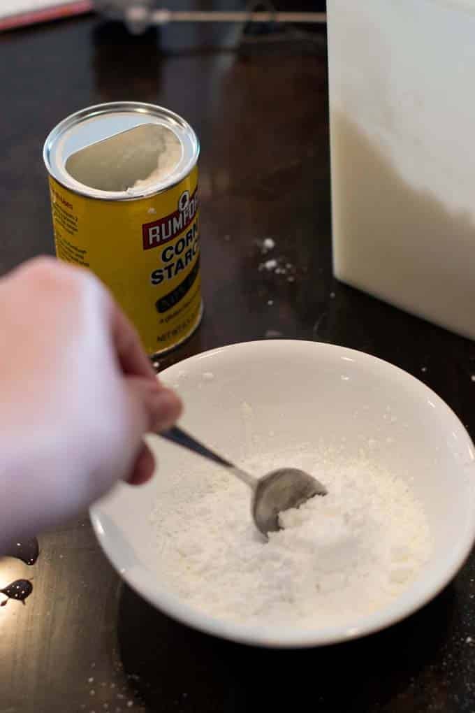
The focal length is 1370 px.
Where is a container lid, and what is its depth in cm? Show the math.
Pixel: (121, 151)
Endpoints: (42, 155), (198, 147)
Span in the image = √((198 − 42)² + (155 − 147)²) = 156 px
Physical span ≈ 6.9 cm
Distance = focal length × physical span / span in the image = 1370 × 6.9 / 156 = 60.6 cm
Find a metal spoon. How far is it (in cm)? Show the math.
Pixel: (263, 488)
Endpoints: (161, 433), (302, 503)
Span in the image = √((302 − 161)² + (503 − 433)²) = 157 px
Physical span ≈ 6.3 cm
Distance = focal length × physical span / span in the image = 1370 × 6.3 / 157 = 55.0 cm
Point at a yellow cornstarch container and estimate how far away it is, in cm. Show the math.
Pixel: (131, 211)
Endpoints: (101, 104), (172, 348)
Span in the image = √((172 − 101)² + (348 − 104)²) = 254 px
Physical span ≈ 11.1 cm
Distance = focal length × physical span / span in the image = 1370 × 11.1 / 254 = 59.9 cm
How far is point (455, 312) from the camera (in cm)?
64.6
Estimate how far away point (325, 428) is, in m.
0.585
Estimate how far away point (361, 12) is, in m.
0.568
